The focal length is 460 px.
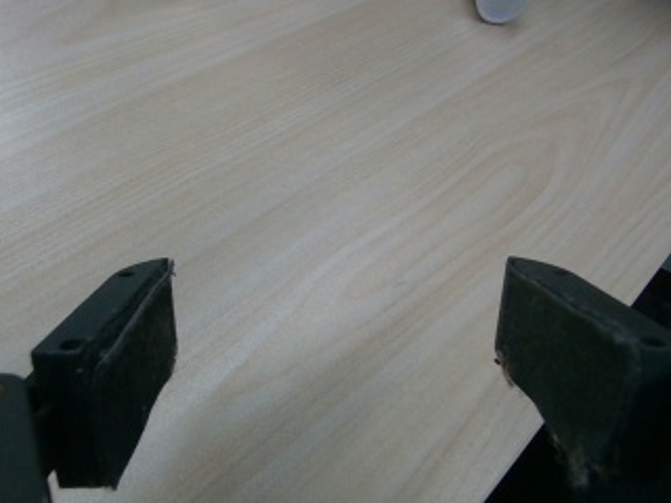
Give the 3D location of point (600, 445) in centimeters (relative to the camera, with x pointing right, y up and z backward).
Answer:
(4.0, -3.0, -7.2)

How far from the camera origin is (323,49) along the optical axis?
0.738 feet

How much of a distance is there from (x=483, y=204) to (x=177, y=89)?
13.7 centimetres

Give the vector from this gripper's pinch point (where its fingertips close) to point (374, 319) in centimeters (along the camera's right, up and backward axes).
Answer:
(1.1, -1.4, -3.3)

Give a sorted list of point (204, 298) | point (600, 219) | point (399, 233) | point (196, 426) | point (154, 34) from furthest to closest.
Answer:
point (154, 34) > point (600, 219) > point (399, 233) > point (204, 298) > point (196, 426)

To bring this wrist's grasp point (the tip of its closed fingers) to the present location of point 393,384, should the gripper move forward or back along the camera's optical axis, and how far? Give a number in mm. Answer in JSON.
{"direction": "forward", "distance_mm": 22}

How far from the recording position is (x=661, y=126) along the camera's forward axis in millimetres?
231

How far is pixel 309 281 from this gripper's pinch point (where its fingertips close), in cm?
3.8

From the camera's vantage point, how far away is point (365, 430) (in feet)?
0.416

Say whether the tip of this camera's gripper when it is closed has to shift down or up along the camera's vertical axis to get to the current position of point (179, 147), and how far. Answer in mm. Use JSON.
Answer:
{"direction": "up", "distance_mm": 48}

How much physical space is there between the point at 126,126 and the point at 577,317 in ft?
0.553

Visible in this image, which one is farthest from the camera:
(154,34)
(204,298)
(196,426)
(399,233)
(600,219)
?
(154,34)

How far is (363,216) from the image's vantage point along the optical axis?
0.555ft

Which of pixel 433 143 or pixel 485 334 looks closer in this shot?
pixel 485 334

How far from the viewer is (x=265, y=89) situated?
0.201 metres

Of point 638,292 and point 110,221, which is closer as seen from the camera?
point 110,221

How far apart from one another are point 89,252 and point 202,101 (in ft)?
0.275

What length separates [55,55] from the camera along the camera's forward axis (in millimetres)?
193

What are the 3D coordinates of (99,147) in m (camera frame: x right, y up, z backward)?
(-0.090, 0.040, -0.167)

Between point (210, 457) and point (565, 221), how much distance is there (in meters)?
0.155

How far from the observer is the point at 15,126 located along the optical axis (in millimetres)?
167

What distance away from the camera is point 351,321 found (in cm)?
14.5

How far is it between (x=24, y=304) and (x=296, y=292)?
8.3cm

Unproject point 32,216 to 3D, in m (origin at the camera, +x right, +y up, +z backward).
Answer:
(-0.103, 0.012, -0.146)

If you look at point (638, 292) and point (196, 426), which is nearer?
point (196, 426)

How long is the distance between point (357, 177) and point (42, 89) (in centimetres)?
13.6

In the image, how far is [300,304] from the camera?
0.145m
